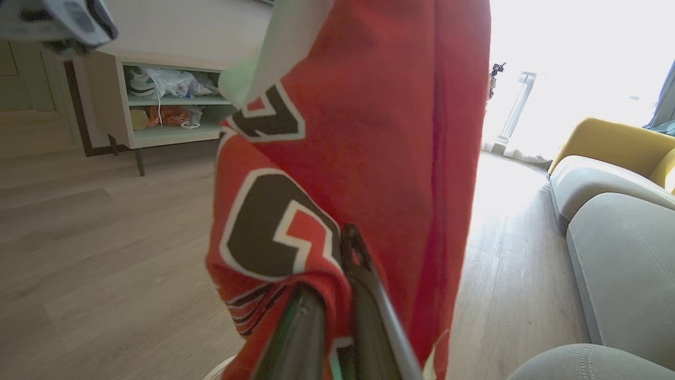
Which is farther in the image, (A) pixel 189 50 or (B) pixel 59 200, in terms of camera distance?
(A) pixel 189 50

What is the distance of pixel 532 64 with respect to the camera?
320.7cm

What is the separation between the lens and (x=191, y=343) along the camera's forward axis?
60.3 centimetres

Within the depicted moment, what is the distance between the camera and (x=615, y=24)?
269.6 cm

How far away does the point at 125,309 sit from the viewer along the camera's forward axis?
652mm

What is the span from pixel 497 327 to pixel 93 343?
106.6cm

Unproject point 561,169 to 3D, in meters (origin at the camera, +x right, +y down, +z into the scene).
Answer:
(1.797, -0.168, 2.059)

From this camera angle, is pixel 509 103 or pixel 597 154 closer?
pixel 597 154

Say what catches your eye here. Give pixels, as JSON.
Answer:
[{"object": "jersey", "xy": [369, 132]}]

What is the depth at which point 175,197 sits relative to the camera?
1.167m

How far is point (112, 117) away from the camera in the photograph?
1.280 metres

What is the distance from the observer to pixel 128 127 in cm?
123.6

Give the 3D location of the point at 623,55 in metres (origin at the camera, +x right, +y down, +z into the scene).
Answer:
(3.134, -1.475, 2.703)

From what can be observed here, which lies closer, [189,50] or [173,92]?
[173,92]

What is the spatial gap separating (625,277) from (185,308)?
1244 mm

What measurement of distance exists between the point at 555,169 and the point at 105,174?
328.1 centimetres

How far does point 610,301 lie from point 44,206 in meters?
1.951

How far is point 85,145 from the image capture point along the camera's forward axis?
4.535 feet
